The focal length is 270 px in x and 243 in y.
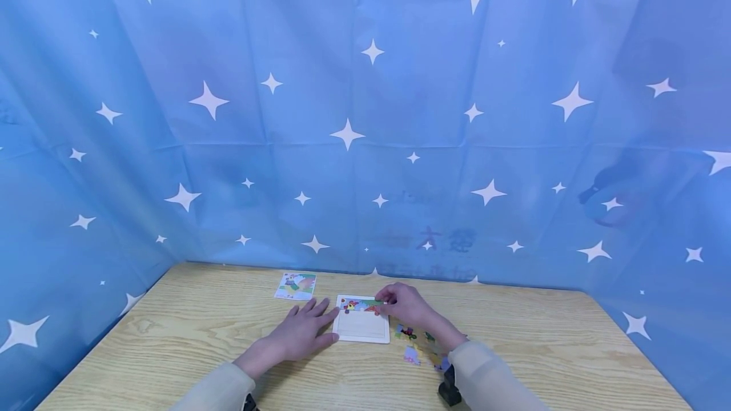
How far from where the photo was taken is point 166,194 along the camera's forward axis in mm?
499

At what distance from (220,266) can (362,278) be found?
344mm

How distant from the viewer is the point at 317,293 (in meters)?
0.599

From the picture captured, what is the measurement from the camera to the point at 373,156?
1.680ft

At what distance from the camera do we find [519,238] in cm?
58.0

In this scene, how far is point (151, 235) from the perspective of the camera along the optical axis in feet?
1.861

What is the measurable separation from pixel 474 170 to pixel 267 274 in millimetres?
518

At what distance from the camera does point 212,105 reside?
45.2 centimetres

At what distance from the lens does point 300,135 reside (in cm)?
49.4

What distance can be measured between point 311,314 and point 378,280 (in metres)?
0.192

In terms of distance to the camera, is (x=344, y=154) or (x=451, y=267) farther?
(x=451, y=267)

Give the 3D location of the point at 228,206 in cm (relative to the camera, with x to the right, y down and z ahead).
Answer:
(-26.9, 0.3, 56.2)

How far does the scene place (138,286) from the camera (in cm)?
57.5

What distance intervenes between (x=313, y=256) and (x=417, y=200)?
28.0 centimetres

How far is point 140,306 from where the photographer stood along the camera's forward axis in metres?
0.540

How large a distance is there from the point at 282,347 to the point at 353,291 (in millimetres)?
228

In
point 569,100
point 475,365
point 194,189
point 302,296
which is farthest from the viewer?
point 302,296

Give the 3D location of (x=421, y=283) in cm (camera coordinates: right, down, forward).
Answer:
(15.3, 20.8, 64.4)

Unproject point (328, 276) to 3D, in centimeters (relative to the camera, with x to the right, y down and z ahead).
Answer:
(-7.0, 18.9, 64.1)

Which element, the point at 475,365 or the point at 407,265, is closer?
the point at 475,365

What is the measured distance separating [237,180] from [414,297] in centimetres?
42.3

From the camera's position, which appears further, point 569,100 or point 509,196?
point 509,196

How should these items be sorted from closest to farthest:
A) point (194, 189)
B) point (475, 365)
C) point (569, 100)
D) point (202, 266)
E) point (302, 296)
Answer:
point (475, 365)
point (569, 100)
point (194, 189)
point (302, 296)
point (202, 266)
